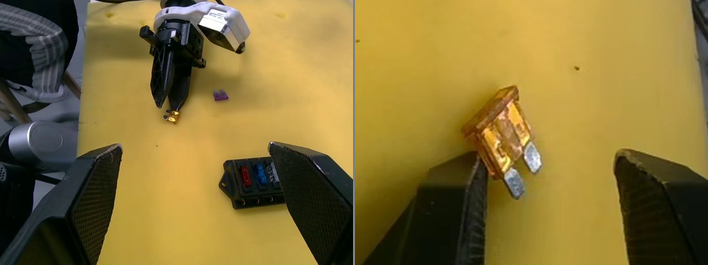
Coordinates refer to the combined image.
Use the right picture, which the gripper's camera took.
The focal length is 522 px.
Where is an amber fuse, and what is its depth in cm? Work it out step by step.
Pixel: (503, 139)
Edges: (485, 103), (532, 172)
Size in pixels = √((532 − 485)² + (172 − 103)²) = 83 px
Real size ≈ 1.7 cm
Depth = focal length × real size / size in pixels = 522 × 1.7 / 83 = 10.7 cm
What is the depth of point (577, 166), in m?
0.122
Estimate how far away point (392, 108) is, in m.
0.088
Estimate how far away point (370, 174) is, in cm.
8.0
